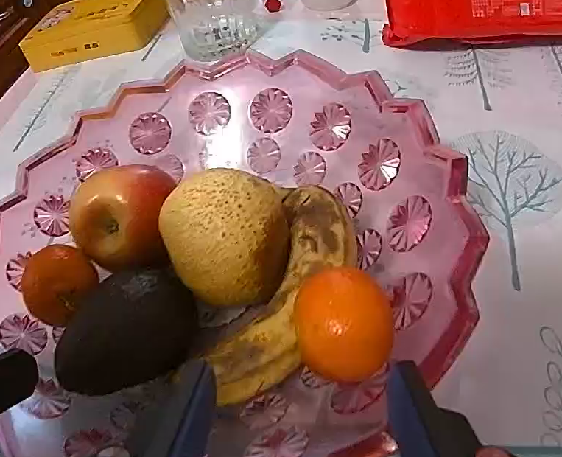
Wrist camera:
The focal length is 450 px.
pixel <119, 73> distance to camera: 45 cm
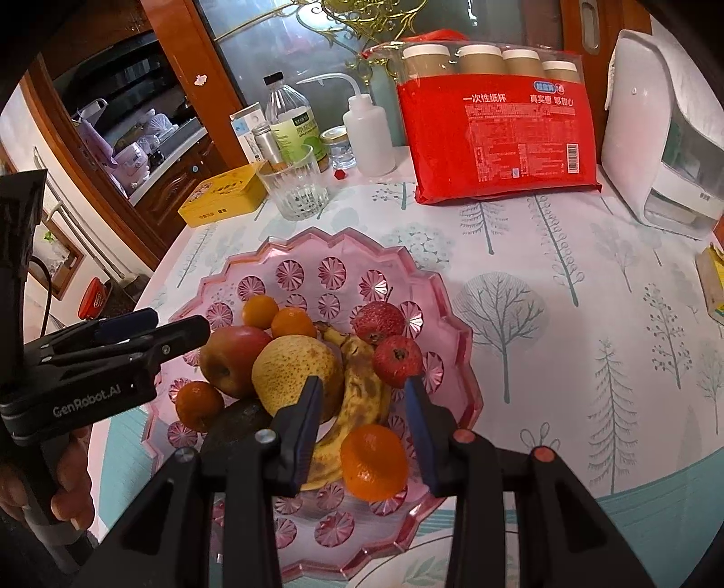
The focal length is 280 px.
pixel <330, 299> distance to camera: 25 cm
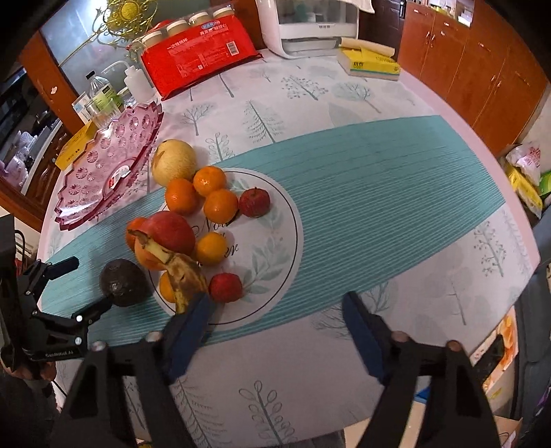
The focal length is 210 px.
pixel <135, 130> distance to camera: 31 cm
